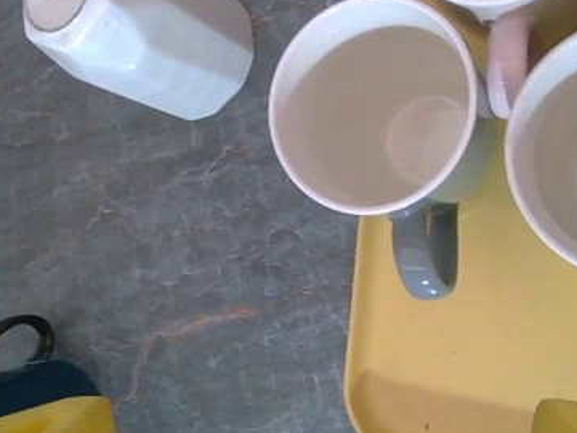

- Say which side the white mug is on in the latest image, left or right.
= left
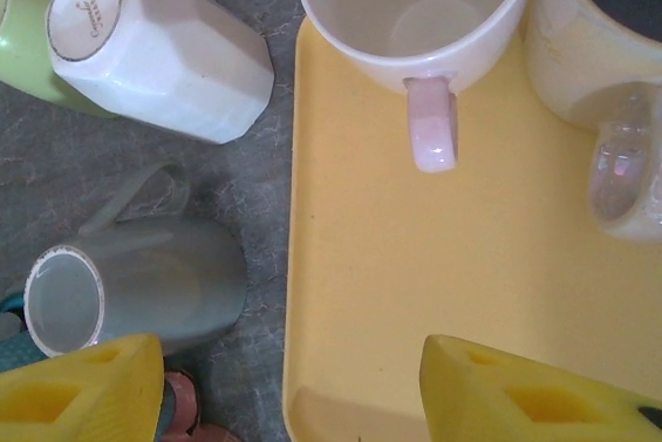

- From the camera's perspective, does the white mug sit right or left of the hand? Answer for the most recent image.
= left
